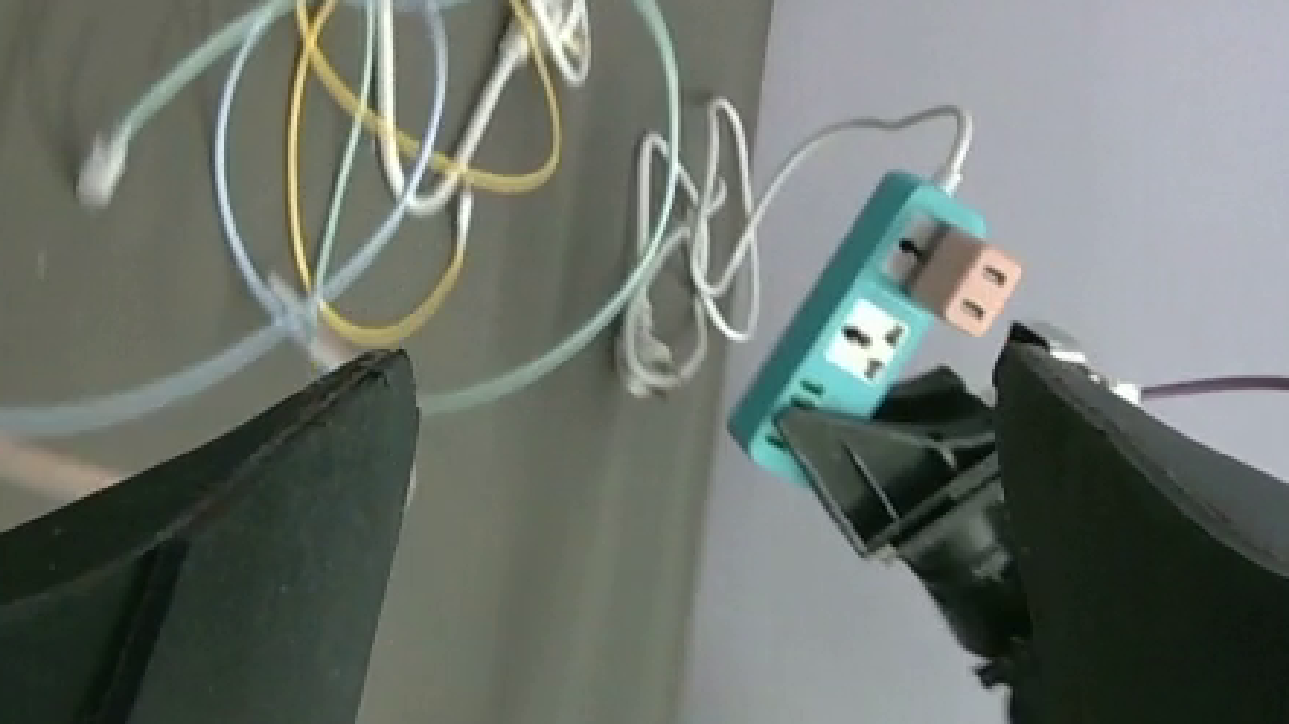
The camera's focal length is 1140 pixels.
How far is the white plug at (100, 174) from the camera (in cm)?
33.0
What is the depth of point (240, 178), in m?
0.377
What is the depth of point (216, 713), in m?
0.090
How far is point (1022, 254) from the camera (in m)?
0.932
